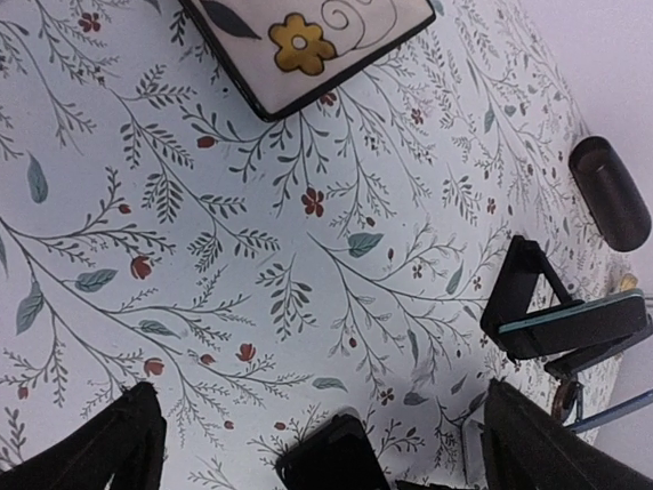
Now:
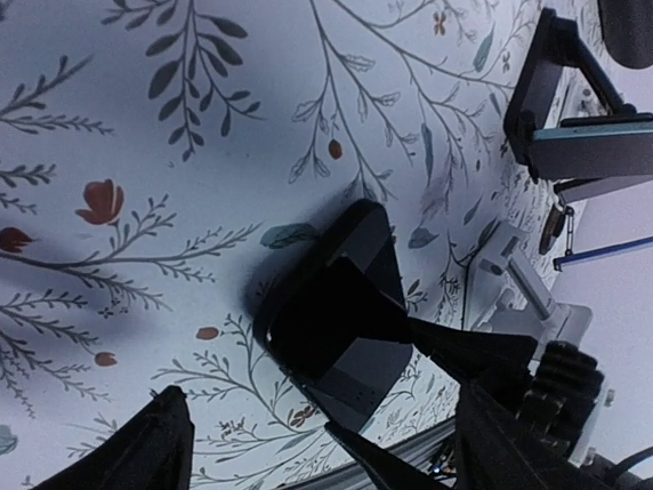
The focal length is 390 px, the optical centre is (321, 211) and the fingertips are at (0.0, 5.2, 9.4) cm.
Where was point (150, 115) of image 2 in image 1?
[270, 320]
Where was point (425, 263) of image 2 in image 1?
[419, 416]
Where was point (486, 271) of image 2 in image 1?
[476, 431]
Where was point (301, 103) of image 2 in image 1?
[335, 319]
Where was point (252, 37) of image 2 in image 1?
[314, 290]
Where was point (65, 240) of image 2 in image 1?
[228, 364]
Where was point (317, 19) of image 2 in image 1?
[343, 281]
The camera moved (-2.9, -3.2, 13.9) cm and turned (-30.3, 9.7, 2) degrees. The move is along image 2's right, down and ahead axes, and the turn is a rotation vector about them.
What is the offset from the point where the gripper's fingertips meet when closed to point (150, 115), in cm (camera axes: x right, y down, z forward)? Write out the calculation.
Same point in image 1: (270, 320)
Lens distortion: too large to triangulate
Depth by eye ≈ 8.8 cm
Right of the camera ≈ -4.2 cm
Down from the camera ≈ -2.4 cm
Offset = (right, down, depth) - fingertips = (-4.2, -2.4, 8.8) - (0.0, 5.2, 9.4) = (-4.2, -7.6, -0.6) cm
Would closing now pinch that exact spot? no
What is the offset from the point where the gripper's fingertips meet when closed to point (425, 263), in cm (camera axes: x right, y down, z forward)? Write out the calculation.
Same point in image 1: (419, 416)
Lens distortion: too large to triangulate
Depth by eye ≈ 22.0 cm
Right of the camera = (x - centre x) × depth / focal length = (425 - 321) × 22.0 / 390 = 5.9 cm
Down from the camera = (y - centre y) × depth / focal length = (263 - 211) × 22.0 / 390 = 2.9 cm
Offset = (right, down, depth) - fingertips = (5.9, 2.9, 22.0) - (0.0, 5.2, 9.4) = (5.9, -2.3, 12.6) cm
Would closing now pinch that exact spot? no
